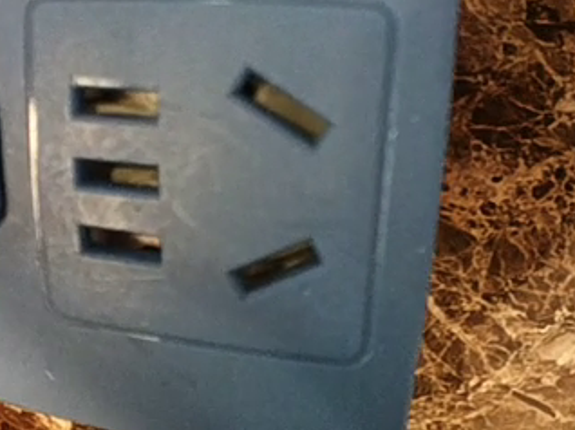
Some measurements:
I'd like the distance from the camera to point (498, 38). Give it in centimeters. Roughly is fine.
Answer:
13 cm
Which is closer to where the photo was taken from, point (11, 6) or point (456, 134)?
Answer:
Point (11, 6)
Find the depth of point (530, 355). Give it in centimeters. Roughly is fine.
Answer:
16 cm
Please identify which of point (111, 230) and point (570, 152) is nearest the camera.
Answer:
Point (111, 230)
